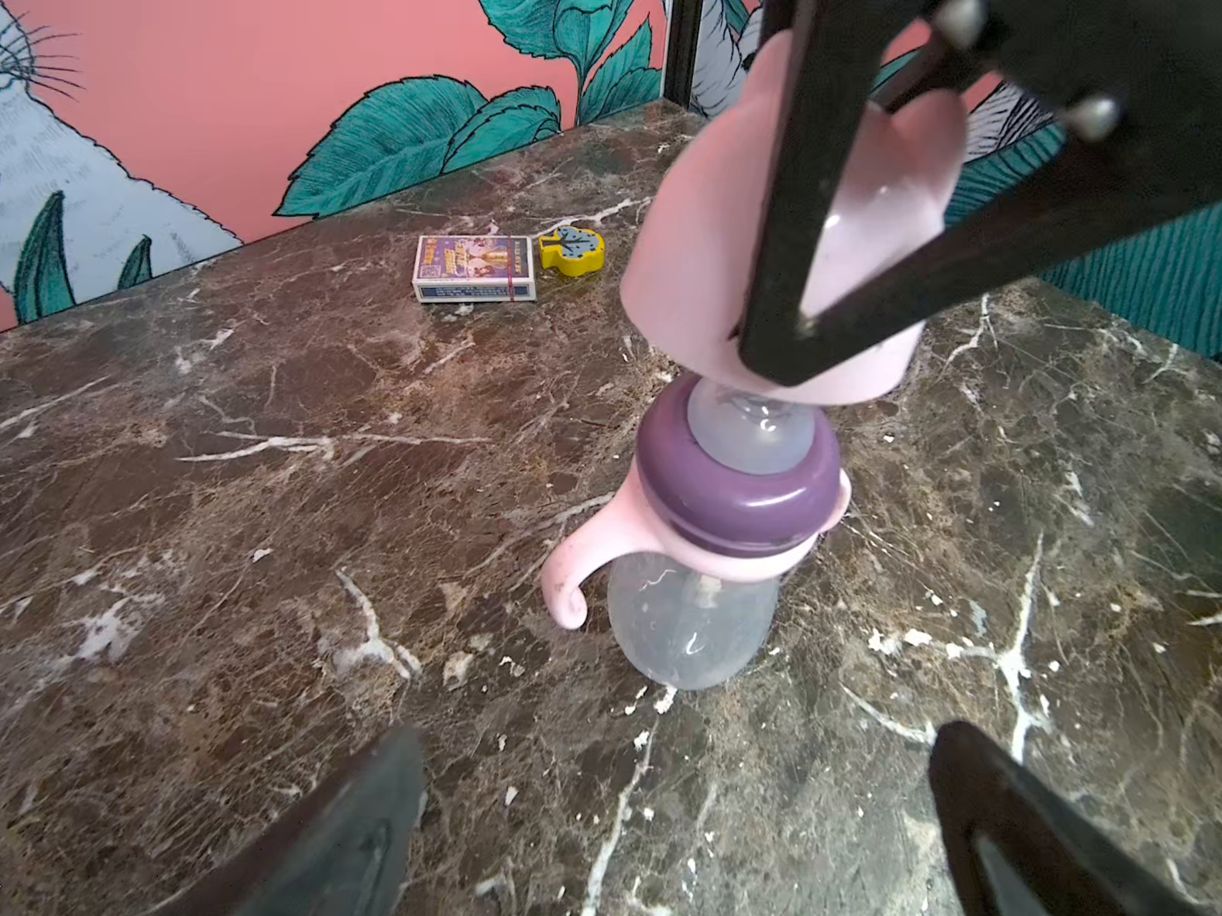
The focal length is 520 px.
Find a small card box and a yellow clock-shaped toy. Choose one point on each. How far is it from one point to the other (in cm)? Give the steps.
Small card box: at (474, 267), depth ≈ 40.5 cm
Yellow clock-shaped toy: at (574, 250), depth ≈ 44.3 cm
Difference across the image ≈ 7.6 cm
Depth difference = 44.3 − 40.5 = 3.8 cm
Straight-line distance = √(difference across the image² + depth difference²) = √(7.6² + 3.8²) = 8.5 cm
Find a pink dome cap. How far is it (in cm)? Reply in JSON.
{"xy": [687, 241], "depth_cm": 11.2}
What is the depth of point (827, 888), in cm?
21.7
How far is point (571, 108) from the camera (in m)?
0.65
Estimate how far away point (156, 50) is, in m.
0.36
